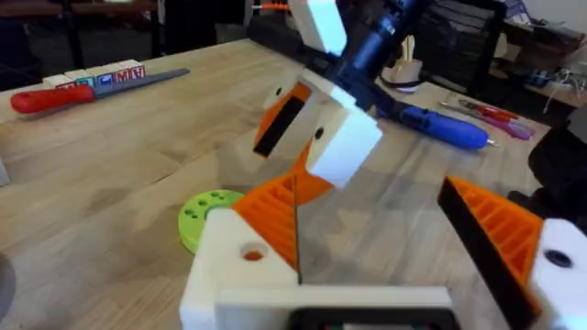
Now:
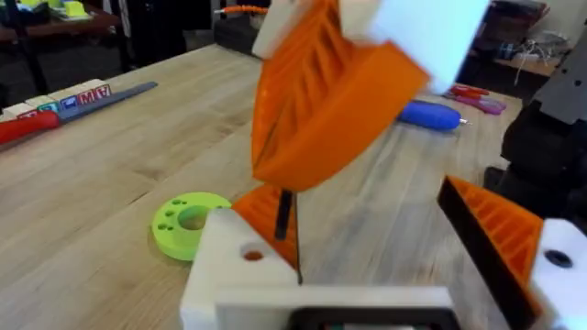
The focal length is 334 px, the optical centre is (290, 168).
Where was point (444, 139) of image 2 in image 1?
[469, 158]
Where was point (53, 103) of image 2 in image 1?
[90, 78]
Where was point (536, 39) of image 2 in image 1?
[570, 69]
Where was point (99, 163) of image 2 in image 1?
[128, 140]
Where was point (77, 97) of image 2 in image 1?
[113, 75]
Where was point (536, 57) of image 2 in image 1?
[569, 87]
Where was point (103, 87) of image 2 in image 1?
[138, 68]
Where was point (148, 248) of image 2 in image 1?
[167, 228]
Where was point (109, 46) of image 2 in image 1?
[141, 31]
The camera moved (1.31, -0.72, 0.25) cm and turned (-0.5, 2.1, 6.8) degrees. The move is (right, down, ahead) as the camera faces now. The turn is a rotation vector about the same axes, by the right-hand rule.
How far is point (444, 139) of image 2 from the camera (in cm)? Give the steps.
In image 1: (469, 158)
Lens distortion: small
With the camera's turn undone = (469, 158) rotated by (0.5, -2.1, -6.8) degrees = (451, 135)
Disparity in x = 451 - 444 = 7 px, too small to triangulate
Depth by eye ≈ 60.7 cm
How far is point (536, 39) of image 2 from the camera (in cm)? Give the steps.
In image 1: (570, 69)
Lens distortion: small
With the camera's turn undone = (570, 69) rotated by (0.5, -2.1, -6.8) degrees = (537, 38)
Disparity in x = 537 - 536 = 1 px, too small to triangulate
Depth by eye ≈ 173.0 cm
